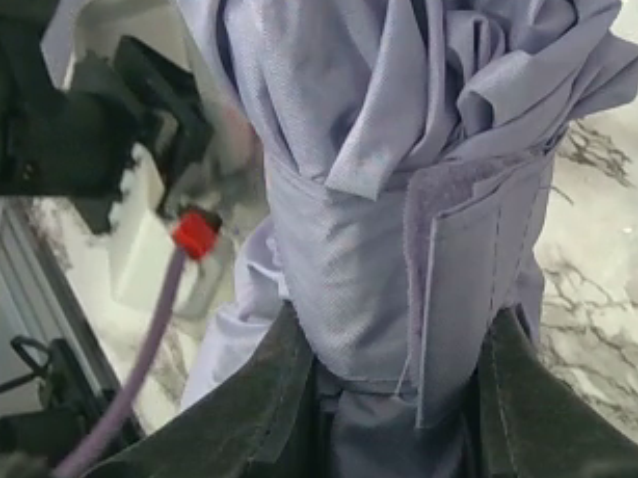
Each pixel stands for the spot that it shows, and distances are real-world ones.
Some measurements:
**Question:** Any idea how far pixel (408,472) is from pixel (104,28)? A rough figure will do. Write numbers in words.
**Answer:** sixty centimetres

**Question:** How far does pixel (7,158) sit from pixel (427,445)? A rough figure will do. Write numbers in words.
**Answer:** thirty-three centimetres

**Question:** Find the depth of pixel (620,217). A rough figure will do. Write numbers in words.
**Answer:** thirty-one centimetres

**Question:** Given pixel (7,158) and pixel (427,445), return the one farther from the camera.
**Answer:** pixel (7,158)

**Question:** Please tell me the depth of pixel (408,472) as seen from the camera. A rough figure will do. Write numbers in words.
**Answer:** ten centimetres

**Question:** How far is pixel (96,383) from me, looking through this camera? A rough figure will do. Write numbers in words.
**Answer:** seventy-two centimetres

